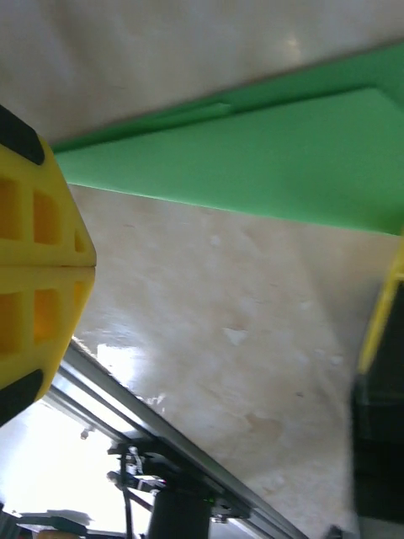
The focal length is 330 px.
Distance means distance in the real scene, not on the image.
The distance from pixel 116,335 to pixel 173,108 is 5.4 inches.
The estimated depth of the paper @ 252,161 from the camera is 4.5 inches.
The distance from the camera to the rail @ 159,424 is 10.8 inches.
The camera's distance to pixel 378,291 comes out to 5.7 inches.
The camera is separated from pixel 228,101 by 4.1 inches.
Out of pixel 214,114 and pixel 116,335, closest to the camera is pixel 214,114.
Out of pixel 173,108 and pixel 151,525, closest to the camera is pixel 173,108.
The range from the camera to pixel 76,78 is 4.2 inches.
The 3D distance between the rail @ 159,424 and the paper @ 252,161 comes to 9.4 inches.
